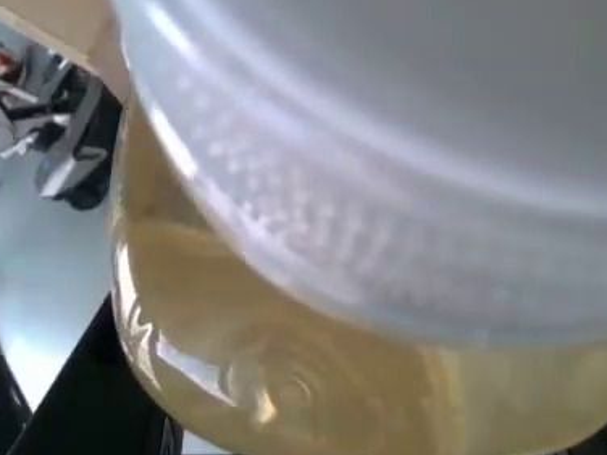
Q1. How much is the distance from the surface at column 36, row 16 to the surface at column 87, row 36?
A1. 3.1 in

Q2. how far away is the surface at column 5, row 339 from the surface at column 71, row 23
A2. 73.3 in

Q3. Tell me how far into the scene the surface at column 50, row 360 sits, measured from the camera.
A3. 75.7 in

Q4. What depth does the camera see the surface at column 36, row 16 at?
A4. 30.1 in

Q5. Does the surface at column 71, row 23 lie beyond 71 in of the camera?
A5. Nope

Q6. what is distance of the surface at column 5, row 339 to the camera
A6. 86.7 in

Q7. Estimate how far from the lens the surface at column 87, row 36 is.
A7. 32.2 in

